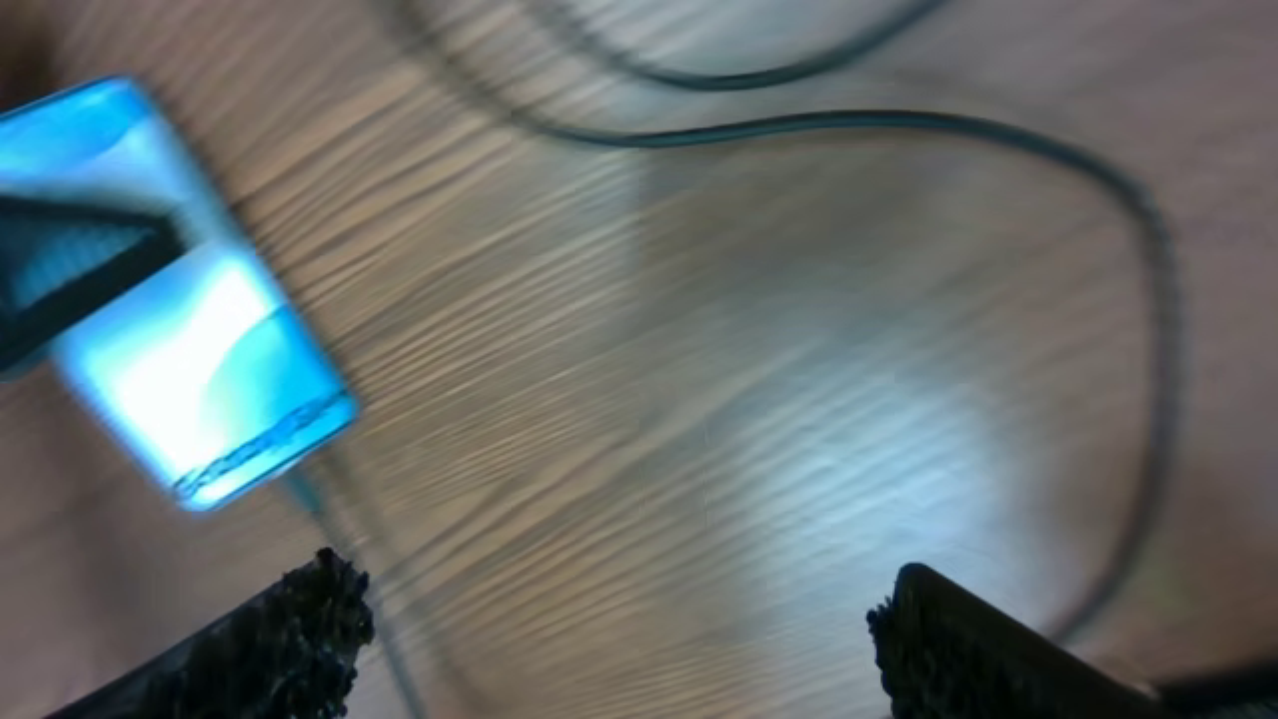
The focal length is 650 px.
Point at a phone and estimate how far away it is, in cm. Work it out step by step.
Pixel: (192, 362)
Opposite edges: (50, 354), (240, 228)
Span in the image = √((240 - 50)² + (354 - 228)²) = 228 px
Real span ≈ 8.8 cm
Depth = focal length · real span / span in the image = 650 · 8.8 / 228 = 25.1 cm
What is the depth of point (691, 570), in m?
0.291
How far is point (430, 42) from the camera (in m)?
0.226
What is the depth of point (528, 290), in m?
0.254
